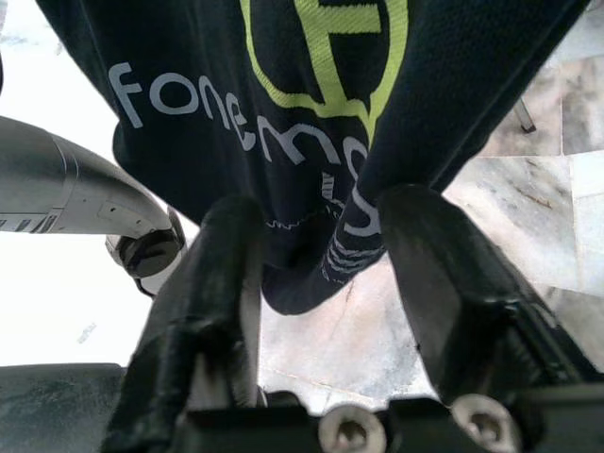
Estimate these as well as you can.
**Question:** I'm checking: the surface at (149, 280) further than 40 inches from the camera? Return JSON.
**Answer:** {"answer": false}

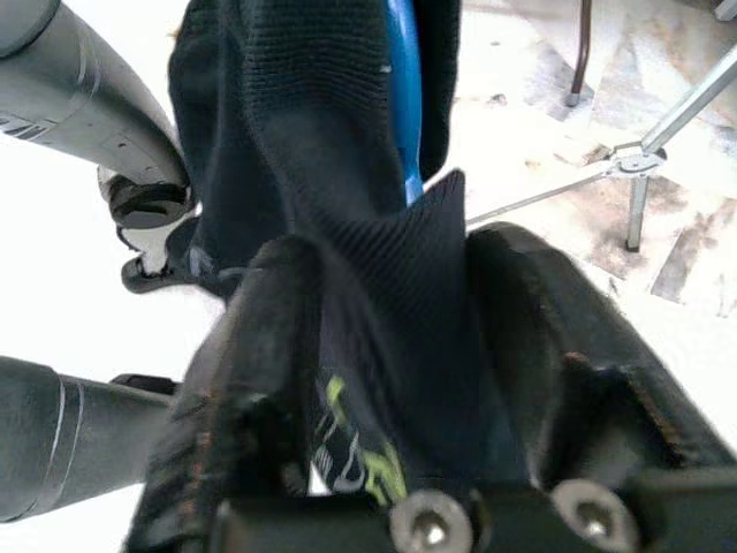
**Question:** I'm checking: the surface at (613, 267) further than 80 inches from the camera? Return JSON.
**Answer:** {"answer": false}

